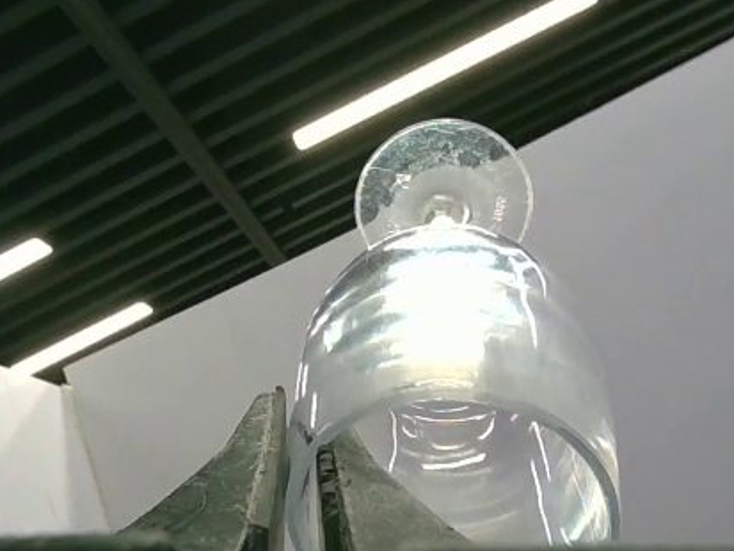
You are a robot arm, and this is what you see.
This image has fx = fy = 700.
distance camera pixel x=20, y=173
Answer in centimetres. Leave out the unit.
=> 213.1
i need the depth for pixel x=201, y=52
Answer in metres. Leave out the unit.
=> 2.080
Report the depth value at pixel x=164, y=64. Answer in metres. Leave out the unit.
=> 2.081
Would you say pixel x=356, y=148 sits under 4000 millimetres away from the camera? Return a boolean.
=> true
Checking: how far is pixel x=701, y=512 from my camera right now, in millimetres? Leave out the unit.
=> 653
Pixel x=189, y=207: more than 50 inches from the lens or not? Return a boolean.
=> true
